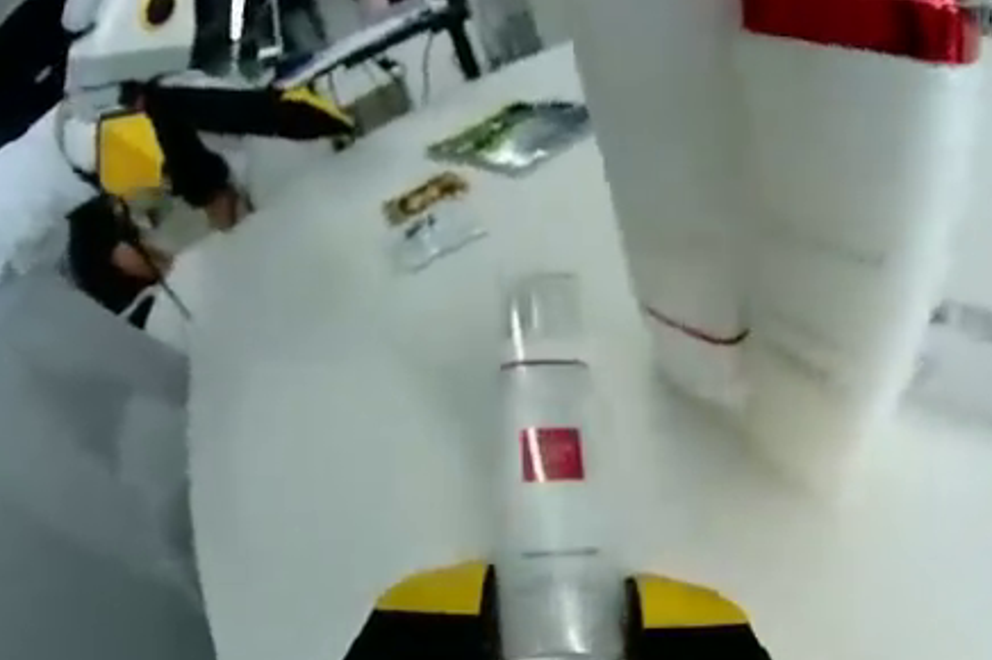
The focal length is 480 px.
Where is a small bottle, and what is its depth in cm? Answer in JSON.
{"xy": [560, 579], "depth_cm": 9.5}
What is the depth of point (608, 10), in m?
0.084
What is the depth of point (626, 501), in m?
0.144
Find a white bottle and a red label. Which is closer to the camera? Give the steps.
White bottle: at (858, 44), depth ≈ 4.8 cm
Red label: at (549, 447), depth ≈ 11.6 cm
Comparison: 4.8 < 11.6
Answer: white bottle
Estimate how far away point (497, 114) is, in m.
0.446
